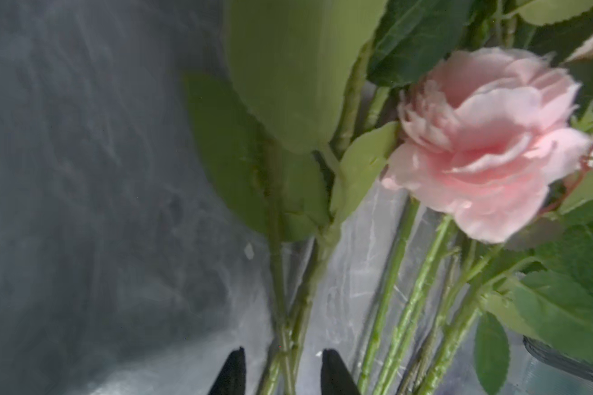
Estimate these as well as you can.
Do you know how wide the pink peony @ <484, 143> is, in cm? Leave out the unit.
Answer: 6.5
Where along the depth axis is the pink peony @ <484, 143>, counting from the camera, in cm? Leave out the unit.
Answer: 10.2
